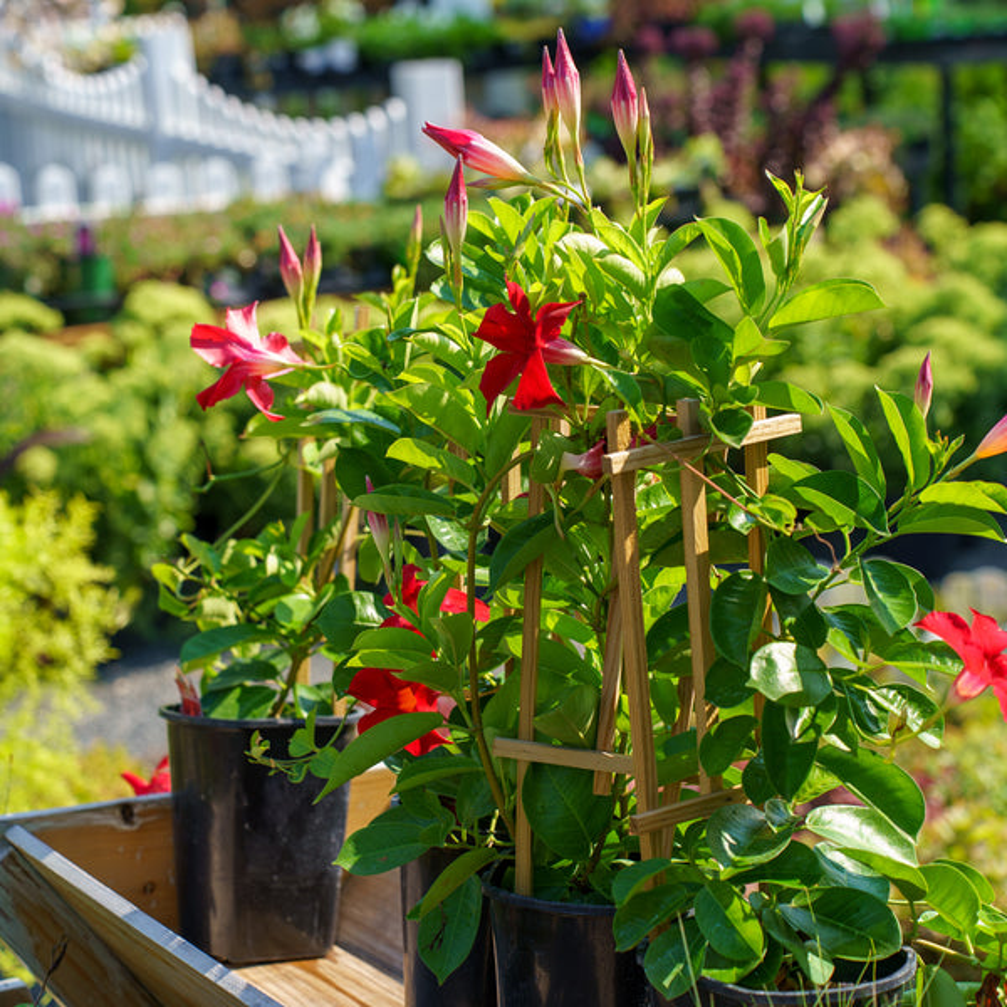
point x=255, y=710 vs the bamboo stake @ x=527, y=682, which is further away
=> point x=255, y=710
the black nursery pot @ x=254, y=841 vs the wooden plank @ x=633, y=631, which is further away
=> the black nursery pot
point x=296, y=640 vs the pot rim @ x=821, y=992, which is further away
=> point x=296, y=640
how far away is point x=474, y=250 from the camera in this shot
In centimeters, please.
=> 160 cm
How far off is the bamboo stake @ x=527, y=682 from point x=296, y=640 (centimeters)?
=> 50 cm
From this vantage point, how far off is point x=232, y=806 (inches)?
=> 76 in
